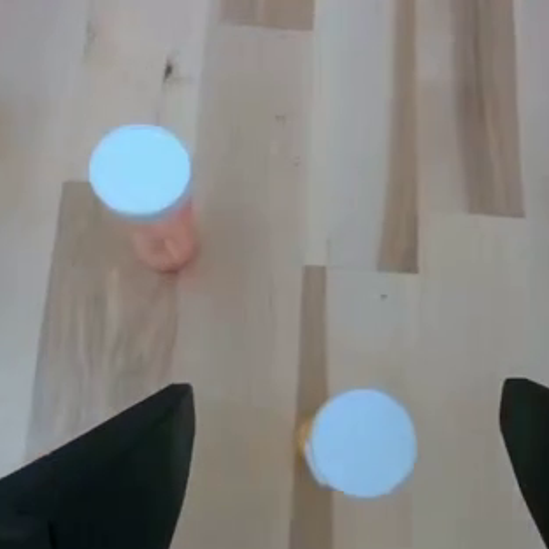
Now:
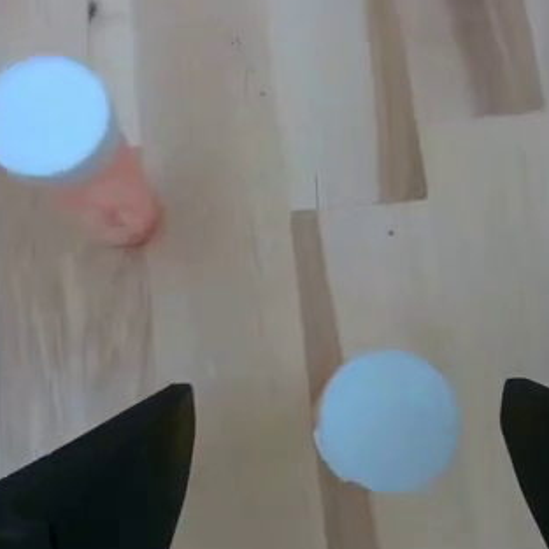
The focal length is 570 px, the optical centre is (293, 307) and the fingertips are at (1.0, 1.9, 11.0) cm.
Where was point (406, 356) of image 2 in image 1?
[384, 397]
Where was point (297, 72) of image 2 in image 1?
[327, 151]
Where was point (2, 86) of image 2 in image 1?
[114, 142]
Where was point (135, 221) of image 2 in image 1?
[176, 252]
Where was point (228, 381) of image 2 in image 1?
[231, 401]
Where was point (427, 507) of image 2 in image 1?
[379, 526]
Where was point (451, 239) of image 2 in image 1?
[432, 309]
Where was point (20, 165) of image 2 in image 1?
[117, 203]
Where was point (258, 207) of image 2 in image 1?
[277, 257]
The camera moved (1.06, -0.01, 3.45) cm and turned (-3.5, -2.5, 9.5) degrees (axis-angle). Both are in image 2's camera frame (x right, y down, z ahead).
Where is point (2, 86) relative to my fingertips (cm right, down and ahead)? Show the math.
Same point in image 1: (114, 142)
Lens distortion: small
Without the rotation = (114, 142) rotated by (3.5, 2.5, -9.5) degrees = (110, 136)
Shift in x = 110 - 2 = 108 px
Pixels from centre = 110 - 293 = -183 px
Depth = (focal length * move right - pixels from centre * move ahead) / shift = (570 * 1.06 - (-183) * 3.45) / 108 = (604.2 - (-631.35)) / 108 = 1235.55 / 108 = 11.4 cm
Right of the camera = (x - centre x) * depth / focal length = (2 - 293) * 11.4 / 570 = -5.8 cm
Down from the camera = (y - centre y) * depth / focal length = (86 - 307) * 11.4 / 570 = -4.4 cm
From the fingertips = (right, down, depth) - fingertips = (-5.8, -4.4, 11.4) - (1.0, 1.9, 11.0) = (-6.8, -6.3, 0.4) cm
Between the fingers? no
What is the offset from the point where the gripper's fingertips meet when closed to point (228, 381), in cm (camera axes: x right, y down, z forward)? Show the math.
Same point in image 1: (231, 401)
Lens distortion: small
Without the rotation = (231, 401) rotated by (3.5, 2.5, -9.5) degrees = (270, 372)
Shift in x = 270 - 228 = 42 px
Pixels from centre = 270 - 293 = -23 px
Depth = (focal length * move right - pixels from centre * move ahead) / shift = (570 * 1.06 - (-23) * 3.45) / 42 = (604.2 - (-79.35)) / 42 = 683.55 / 42 = 16.3 cm
Right of the camera = (x - centre x) * depth / focal length = (228 - 293) * 16.3 / 570 = -1.9 cm
Down from the camera = (y - centre y) * depth / focal length = (381 - 307) * 16.3 / 570 = 2.1 cm
From the fingertips = (right, down, depth) - fingertips = (-1.9, 2.1, 16.3) - (1.0, 1.9, 11.0) = (-2.9, 0.2, 5.3) cm
Between the fingers? no
